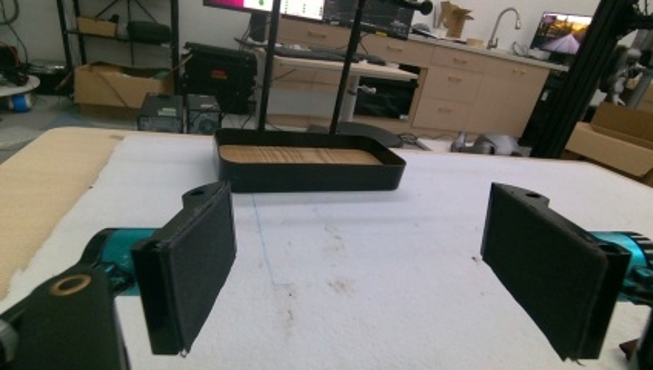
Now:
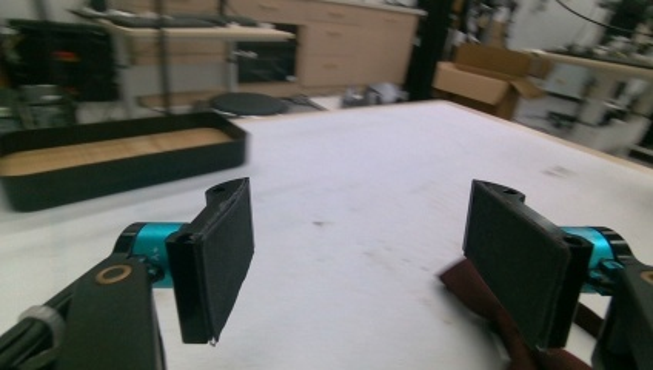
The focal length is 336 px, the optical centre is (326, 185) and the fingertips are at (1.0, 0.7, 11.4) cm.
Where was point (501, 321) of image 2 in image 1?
out of view
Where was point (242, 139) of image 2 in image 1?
[399, 166]
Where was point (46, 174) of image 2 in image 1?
[254, 166]
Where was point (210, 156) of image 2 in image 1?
[370, 176]
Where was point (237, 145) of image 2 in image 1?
[396, 171]
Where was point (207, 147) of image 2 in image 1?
[369, 167]
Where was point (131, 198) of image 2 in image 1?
[305, 198]
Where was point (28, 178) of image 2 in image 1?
[239, 165]
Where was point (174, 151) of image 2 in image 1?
[341, 166]
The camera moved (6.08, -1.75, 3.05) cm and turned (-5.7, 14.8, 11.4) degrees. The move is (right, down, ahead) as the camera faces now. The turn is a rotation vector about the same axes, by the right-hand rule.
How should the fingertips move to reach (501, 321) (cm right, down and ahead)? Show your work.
Same point in image 1: out of view, so can't triangulate
Depth by eye ~ 19.1 cm
Right of the camera ~ 10.1 cm
Down from the camera ~ 7.9 cm
Offset = (right, down, depth) - fingertips = (10.1, 7.9, 19.1) - (1.0, 0.7, 11.4) = (9.1, 7.2, 7.7) cm
Is that point where the fingertips would close? no
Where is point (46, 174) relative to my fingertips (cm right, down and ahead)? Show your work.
Same point in image 1: (254, 166)
Lens distortion: small
Without the rotation = (254, 166) rotated by (5.7, -14.8, -11.4) degrees = (149, 154)
Parallax in x = 149 - 46 = 103 px
Pixels from centre = 149 - 326 = -177 px
Depth = (focal length * move right - pixels from centre * move ahead) / parallax = (336 * 6.08 - (-177) * 3.05) / 103 = (2042.88 - (-539.85)) / 103 = 2582.73 / 103 = 25.1 cm
Right of the camera ~ -21.2 cm
Down from the camera ~ -0.8 cm
Offset = (right, down, depth) - fingertips = (-21.2, -0.8, 25.1) - (1.0, 0.7, 11.4) = (-22.2, -1.5, 13.7) cm
Is that point where the fingertips would close? no
